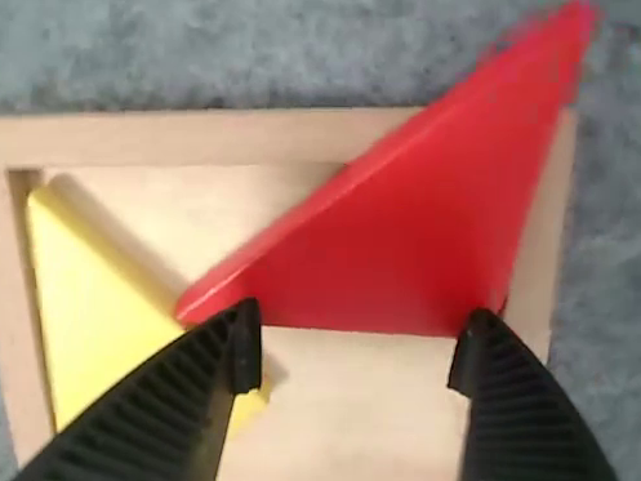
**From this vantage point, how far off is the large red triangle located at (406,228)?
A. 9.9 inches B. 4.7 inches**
B. 4.7 inches

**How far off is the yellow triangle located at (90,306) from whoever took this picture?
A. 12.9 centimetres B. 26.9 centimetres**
A. 12.9 centimetres

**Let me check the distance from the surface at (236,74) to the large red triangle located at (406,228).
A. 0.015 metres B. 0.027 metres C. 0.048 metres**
C. 0.048 metres

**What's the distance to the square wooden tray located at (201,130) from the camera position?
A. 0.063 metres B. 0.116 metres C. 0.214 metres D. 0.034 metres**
B. 0.116 metres

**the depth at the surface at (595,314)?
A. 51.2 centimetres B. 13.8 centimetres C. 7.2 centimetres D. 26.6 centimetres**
B. 13.8 centimetres

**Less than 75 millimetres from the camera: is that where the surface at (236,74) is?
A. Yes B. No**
B. No

